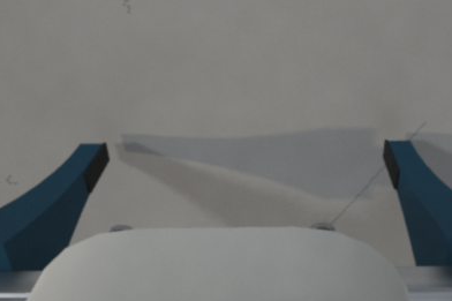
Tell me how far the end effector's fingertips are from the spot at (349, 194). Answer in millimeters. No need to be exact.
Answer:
Around 40 mm.
